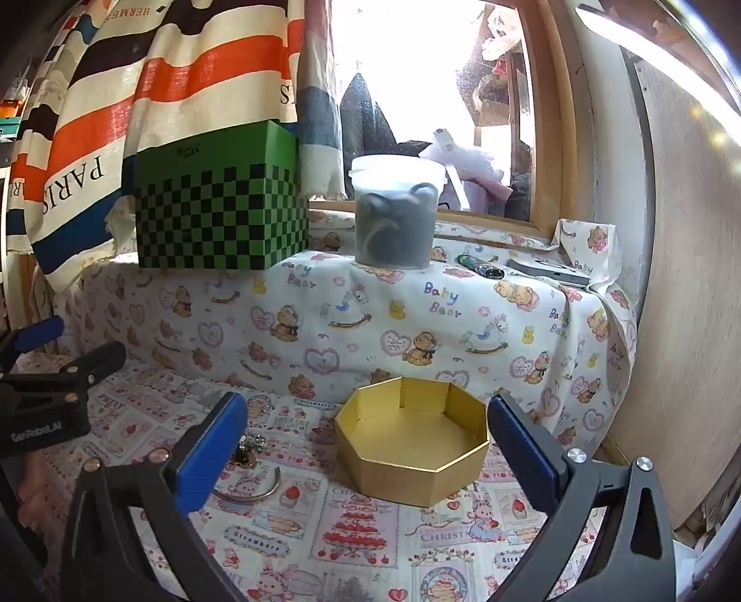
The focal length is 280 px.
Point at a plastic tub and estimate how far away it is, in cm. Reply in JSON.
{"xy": [397, 189], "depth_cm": 23.2}
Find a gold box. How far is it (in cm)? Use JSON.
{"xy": [412, 440], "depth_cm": 23.5}
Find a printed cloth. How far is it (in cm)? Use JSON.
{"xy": [323, 542], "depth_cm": 13.4}
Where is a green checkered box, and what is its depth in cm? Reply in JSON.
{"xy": [217, 203], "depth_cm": 21.1}
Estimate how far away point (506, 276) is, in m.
0.251
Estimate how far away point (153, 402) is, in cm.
23.1
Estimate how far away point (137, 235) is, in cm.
22.7
